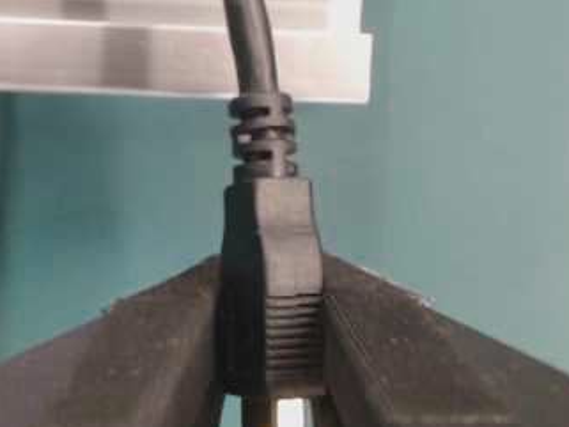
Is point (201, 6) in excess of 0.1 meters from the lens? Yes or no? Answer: Yes
